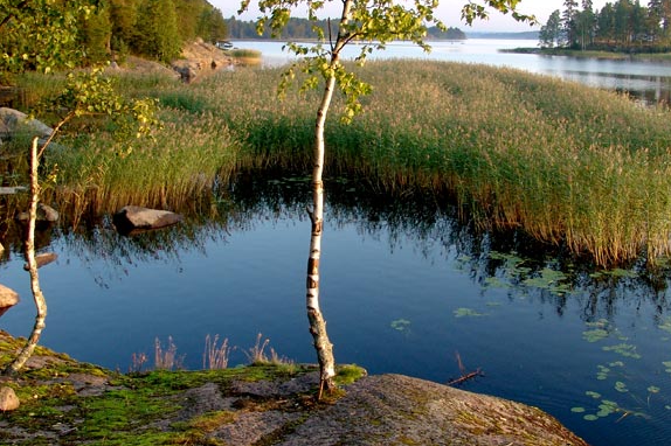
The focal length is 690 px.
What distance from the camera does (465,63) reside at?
55.2 metres

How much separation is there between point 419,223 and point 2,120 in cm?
2089

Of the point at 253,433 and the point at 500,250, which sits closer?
the point at 253,433

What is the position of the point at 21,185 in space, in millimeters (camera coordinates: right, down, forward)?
(-9557, -1161, 21247)

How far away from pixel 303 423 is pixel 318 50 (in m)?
3.57

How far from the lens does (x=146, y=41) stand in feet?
231

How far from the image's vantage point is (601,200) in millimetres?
15305

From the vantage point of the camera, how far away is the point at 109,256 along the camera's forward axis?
16.3 meters

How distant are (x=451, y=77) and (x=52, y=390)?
37925mm

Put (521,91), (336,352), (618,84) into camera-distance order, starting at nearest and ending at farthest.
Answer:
1. (336,352)
2. (521,91)
3. (618,84)

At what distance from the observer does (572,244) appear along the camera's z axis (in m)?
15.8

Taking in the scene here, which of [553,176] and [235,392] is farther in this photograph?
[553,176]

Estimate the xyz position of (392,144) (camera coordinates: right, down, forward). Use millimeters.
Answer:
(1791, -2491, 21792)

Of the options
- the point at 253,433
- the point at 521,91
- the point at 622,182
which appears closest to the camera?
the point at 253,433

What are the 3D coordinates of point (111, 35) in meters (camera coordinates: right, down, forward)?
(-21.39, -17.95, 66.39)

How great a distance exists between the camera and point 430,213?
64.4ft

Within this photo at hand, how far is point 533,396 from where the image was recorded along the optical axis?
9783mm

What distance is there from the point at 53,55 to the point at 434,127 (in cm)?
1672

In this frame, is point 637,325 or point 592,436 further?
point 637,325

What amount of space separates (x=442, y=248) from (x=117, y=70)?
39.5 metres

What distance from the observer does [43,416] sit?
686 centimetres

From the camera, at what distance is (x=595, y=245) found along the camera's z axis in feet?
49.6

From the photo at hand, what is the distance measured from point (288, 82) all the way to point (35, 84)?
39359 mm
